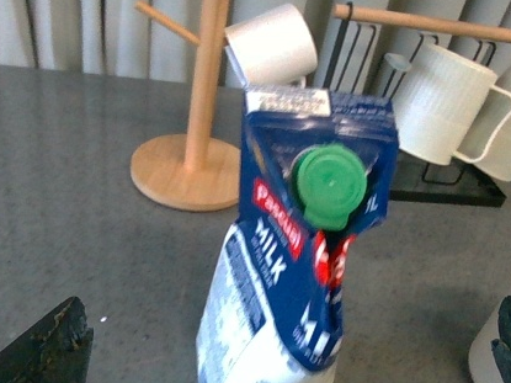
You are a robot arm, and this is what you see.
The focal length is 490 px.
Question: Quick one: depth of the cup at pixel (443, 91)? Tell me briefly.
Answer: Approximately 447 mm.

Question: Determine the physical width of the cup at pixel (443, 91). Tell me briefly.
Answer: Something like 103 mm.

